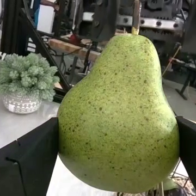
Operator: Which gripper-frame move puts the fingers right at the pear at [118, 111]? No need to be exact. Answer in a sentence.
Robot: Travel 0 cm to the left, 2 cm up and 2 cm back.
